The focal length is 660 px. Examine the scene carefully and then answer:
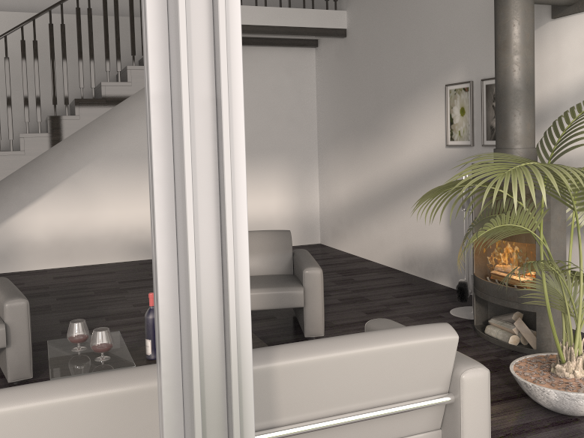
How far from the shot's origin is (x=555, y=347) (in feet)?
14.2

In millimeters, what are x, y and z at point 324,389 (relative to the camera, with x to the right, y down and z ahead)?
(118, 621, 2467)

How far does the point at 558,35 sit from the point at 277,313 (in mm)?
3106

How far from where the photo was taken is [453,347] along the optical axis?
2.62 meters

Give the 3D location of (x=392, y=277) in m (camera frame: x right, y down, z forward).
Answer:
(1.04, 0.60, 6.92)

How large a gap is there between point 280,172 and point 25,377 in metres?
5.22

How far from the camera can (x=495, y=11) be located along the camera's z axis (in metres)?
4.44

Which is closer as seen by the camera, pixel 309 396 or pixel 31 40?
pixel 309 396

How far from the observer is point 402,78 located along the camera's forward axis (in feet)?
22.5

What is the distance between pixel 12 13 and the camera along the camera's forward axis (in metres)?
7.56

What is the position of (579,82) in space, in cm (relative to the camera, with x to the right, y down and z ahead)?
(205, -97, 463)

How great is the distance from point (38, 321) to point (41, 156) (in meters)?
2.83

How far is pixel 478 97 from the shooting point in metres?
5.71

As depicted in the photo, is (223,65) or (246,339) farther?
(246,339)

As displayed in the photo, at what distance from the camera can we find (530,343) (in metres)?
4.46

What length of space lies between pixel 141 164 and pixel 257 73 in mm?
1922

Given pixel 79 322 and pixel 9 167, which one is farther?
pixel 9 167

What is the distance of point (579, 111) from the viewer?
334cm

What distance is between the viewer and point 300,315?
16.6 feet

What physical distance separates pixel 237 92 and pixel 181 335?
66cm

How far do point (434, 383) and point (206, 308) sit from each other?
1.29 meters

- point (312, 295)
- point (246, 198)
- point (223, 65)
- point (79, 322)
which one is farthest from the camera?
point (312, 295)

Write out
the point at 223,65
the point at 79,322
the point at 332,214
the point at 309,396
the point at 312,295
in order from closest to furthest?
the point at 223,65 < the point at 309,396 < the point at 79,322 < the point at 312,295 < the point at 332,214
